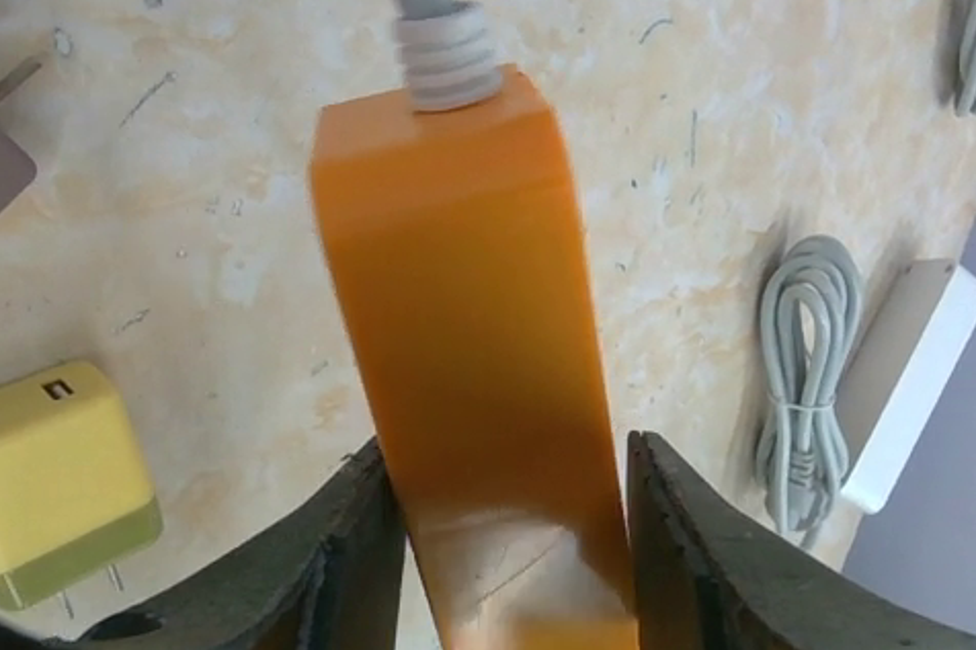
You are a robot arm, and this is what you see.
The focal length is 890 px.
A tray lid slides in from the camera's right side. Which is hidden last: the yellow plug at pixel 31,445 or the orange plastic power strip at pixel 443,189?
The yellow plug.

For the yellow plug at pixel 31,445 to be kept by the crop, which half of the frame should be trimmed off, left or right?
Right.

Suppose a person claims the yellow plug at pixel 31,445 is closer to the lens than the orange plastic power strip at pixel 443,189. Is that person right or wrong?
Wrong.

